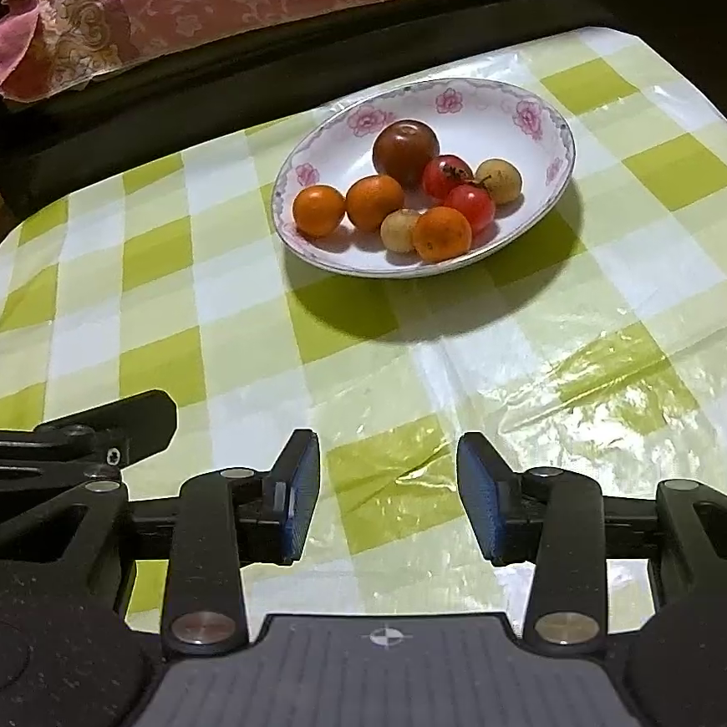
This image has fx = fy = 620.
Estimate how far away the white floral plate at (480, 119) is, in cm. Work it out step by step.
Actual size ≈ 18.1 cm
Opposite edges: (278, 231), (569, 127)
Size in pixels = √((569 - 278)² + (231 - 127)²) = 309 px
Depth = focal length · actual size / size in pixels = 620 · 18.1 / 309 = 36.3 cm
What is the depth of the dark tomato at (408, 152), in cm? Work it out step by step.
Actual size ≈ 3.4 cm
Opposite edges: (379, 134), (426, 163)
Size in pixels = √((426 - 379)² + (163 - 134)²) = 55 px
Depth = focal length · actual size / size in pixels = 620 · 3.4 / 55 = 38.3 cm
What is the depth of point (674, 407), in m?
0.25
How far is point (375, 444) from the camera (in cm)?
28.1
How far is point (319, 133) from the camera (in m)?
0.41
